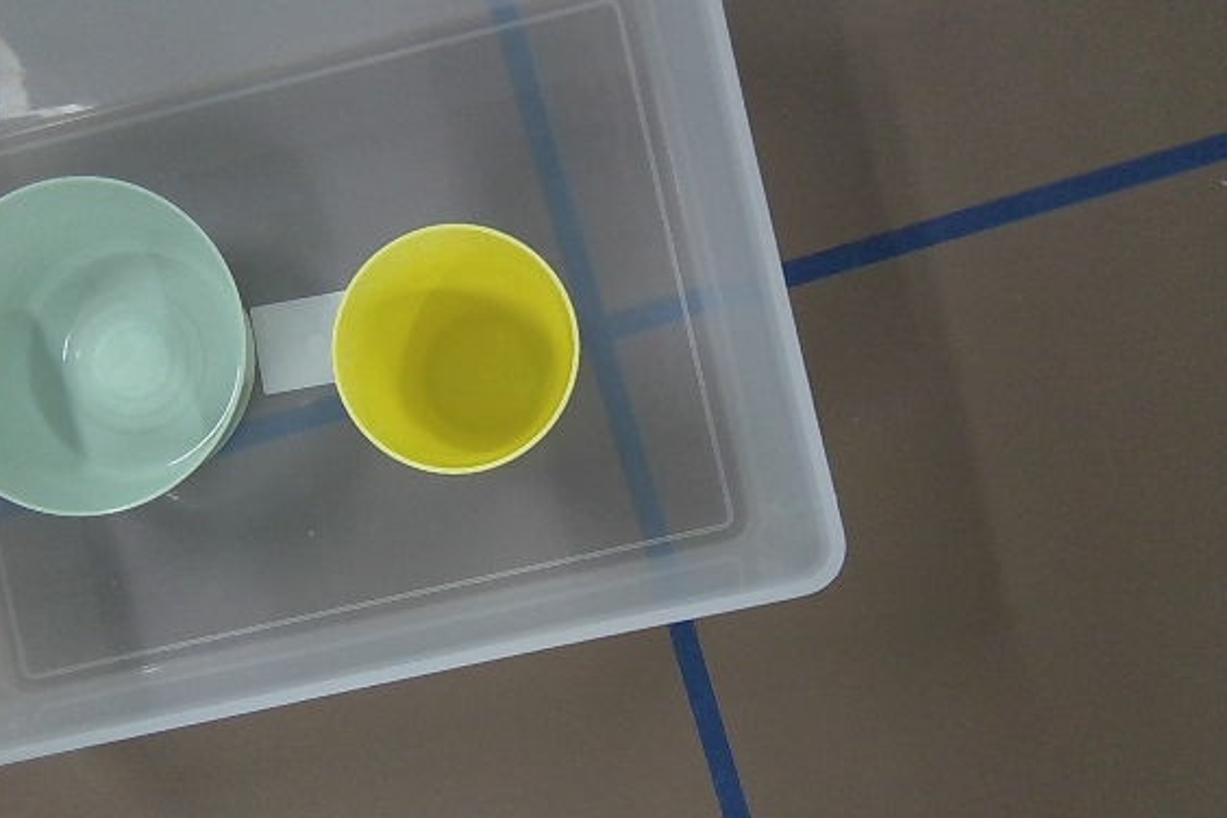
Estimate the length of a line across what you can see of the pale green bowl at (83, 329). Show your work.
Real span: about 11.8 cm
Opposite edges: (24, 187), (137, 503)
Span in the image = sqrt((137 - 24)^2 + (503 - 187)^2) = 336 px
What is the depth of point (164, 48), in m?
0.373
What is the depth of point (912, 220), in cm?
38.5
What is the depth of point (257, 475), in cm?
39.9
